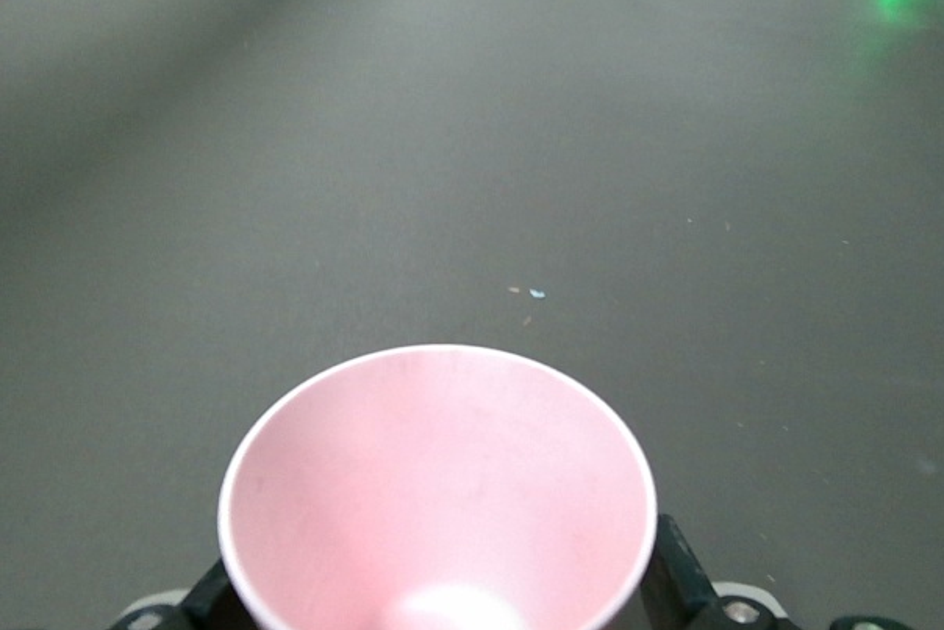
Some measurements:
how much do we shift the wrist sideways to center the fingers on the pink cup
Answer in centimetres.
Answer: 0.7 centimetres left
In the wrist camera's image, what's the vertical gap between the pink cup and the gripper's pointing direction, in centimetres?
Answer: 1.6 centimetres up
